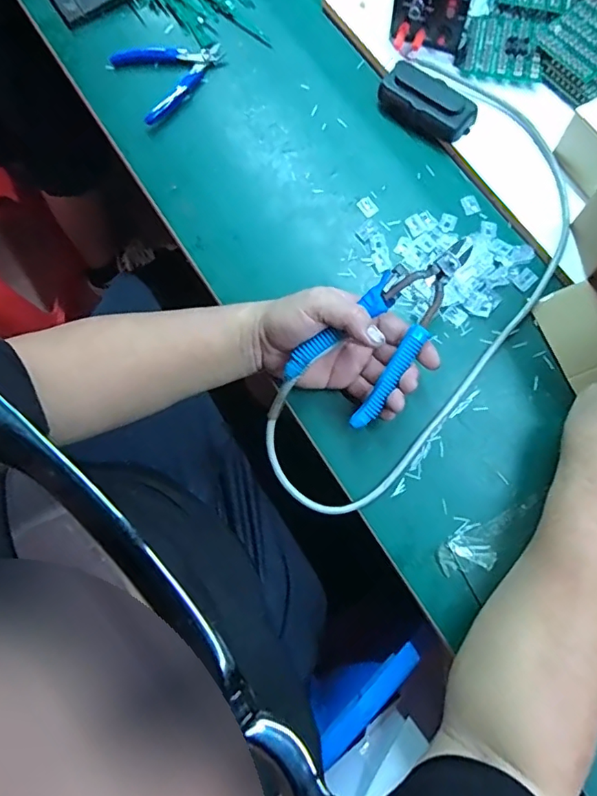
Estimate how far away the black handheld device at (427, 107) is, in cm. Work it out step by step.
Edge pixels: (381, 82), (469, 131)
Actual size ≈ 11.1 cm
Apparent size = √((469 − 381)² + (131 − 82)²) = 101 px
Focal length ≈ 510 px
Distance = focal length × actual size ÷ apparent size = 510 × 11.1 ÷ 101 = 56.0 cm
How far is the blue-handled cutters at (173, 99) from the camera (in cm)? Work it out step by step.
Edge pixels: (108, 61), (220, 61)
Actual size ≈ 13.1 cm
Apparent size = 220 − 108 = 112 px
Distance = focal length × actual size ÷ apparent size = 510 × 13.1 ÷ 112 = 59.7 cm
